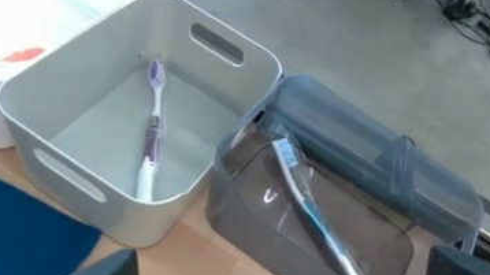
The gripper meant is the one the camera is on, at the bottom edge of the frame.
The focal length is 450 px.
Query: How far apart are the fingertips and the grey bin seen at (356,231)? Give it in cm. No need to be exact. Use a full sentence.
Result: The straight-line distance between the gripper tips and the grey bin seen at (356,231) is 31 cm.
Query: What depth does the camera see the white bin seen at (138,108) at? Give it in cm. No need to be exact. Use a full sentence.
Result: The camera depth at the white bin seen at (138,108) is 41 cm.
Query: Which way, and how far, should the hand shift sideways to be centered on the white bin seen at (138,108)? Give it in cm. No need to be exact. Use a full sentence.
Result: To be in line with the white bin seen at (138,108), the fingertips should slide 12 cm left.
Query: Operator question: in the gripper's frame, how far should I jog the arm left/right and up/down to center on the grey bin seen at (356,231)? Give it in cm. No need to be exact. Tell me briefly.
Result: Move the gripper 8 cm right and 12 cm down.
